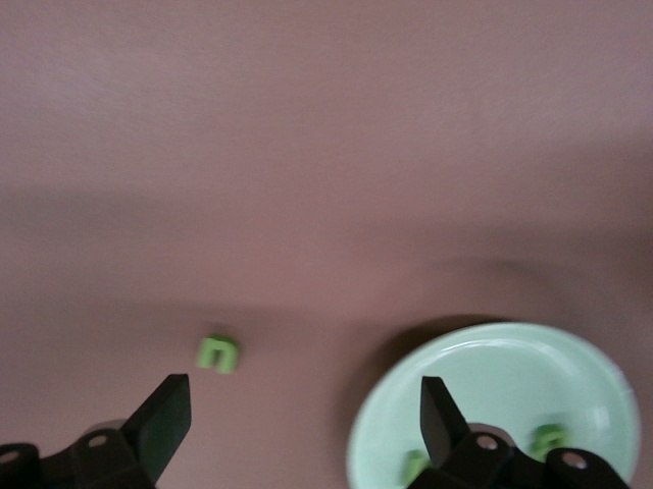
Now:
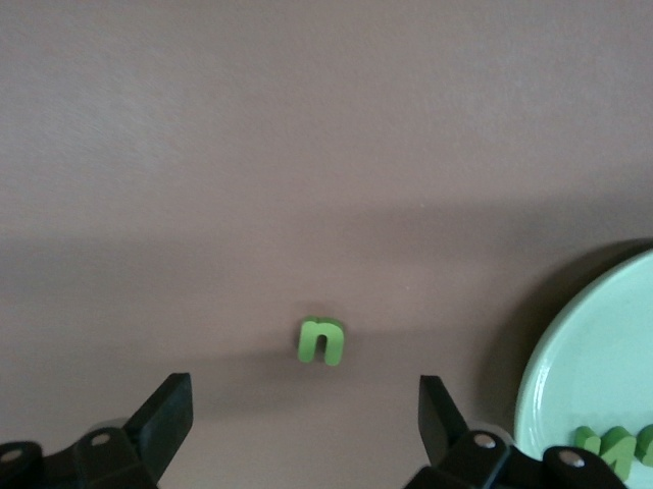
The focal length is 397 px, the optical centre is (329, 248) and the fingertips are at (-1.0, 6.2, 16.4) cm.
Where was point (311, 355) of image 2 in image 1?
[206, 363]
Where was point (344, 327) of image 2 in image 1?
[238, 344]
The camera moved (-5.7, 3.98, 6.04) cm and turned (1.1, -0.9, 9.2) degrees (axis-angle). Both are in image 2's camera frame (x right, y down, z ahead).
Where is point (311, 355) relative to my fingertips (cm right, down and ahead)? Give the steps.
Match in image 1: (206, 363)
Lens distortion: small
With the camera's turn undone = (206, 363) rotated by (-1.1, 0.9, -9.2) degrees = (233, 389)
Disparity in x = 233 − 311 = -78 px
Pixels from centre = 233 − 329 = -96 px
Depth = (focal length × move right − pixels from centre × move ahead) ÷ disparity = (397 × (-5.7) − (-96) × 6.04) ÷ (-78) = (-2262.9 − (-579.84)) ÷ (-78) = -1683.06 ÷ (-78) = 21.6 cm
Right of the camera = (x − centre x) × depth ÷ focal length = (311 − 329) × 21.6 ÷ 397 = -1.0 cm
Down from the camera = (y − centre y) × depth ÷ focal length = (355 − 248) × 21.6 ÷ 397 = 5.8 cm
Offset = (right, down, depth) − fingertips = (-1.0, 5.8, 21.6) − (-1.0, 6.2, 16.4) = (0.0, -0.4, 5.2) cm
Would the fingertips close on that exact spot? no
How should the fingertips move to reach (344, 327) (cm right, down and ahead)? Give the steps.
Match in image 1: (238, 344)
Lens distortion: small
With the camera's turn undone = (238, 344) rotated by (-1.1, 0.9, -9.2) degrees = (261, 365)
Disparity in x = 261 − 344 = -83 px
Pixels from centre = 261 − 329 = -68 px
Depth = (focal length × move right − pixels from centre × move ahead) ÷ disparity = (397 × (-5.7) − (-68) × 6.04) ÷ (-83) = (-2262.9 − (-410.72)) ÷ (-83) = -1852.18 ÷ (-83) = 22.3 cm
Right of the camera = (x − centre x) × depth ÷ focal length = (344 − 329) × 22.3 ÷ 397 = 0.8 cm
Down from the camera = (y − centre y) × depth ÷ focal length = (327 − 248) × 22.3 ÷ 397 = 4.4 cm
Offset = (right, down, depth) − fingertips = (0.8, 4.4, 22.3) − (-1.0, 6.2, 16.4) = (1.8, -1.8, 5.9) cm
Would the fingertips close on that exact spot? no
